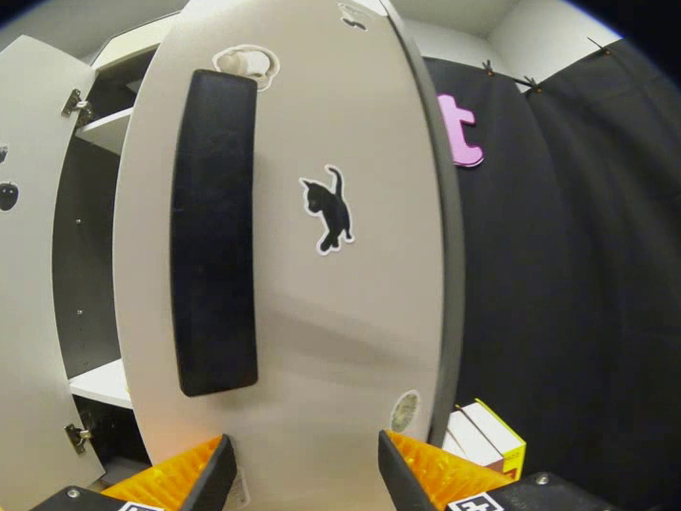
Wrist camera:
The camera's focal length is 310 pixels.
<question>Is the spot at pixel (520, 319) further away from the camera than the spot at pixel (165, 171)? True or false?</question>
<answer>True.</answer>
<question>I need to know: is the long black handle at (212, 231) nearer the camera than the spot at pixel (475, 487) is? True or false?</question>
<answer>False.</answer>
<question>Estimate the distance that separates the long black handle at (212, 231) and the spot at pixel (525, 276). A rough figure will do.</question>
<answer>80 cm.</answer>
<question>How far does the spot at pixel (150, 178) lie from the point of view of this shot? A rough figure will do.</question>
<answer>10 cm.</answer>
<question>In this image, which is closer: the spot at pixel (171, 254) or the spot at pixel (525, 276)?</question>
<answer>The spot at pixel (171, 254).</answer>
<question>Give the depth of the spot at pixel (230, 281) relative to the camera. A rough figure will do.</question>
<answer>12 cm.</answer>
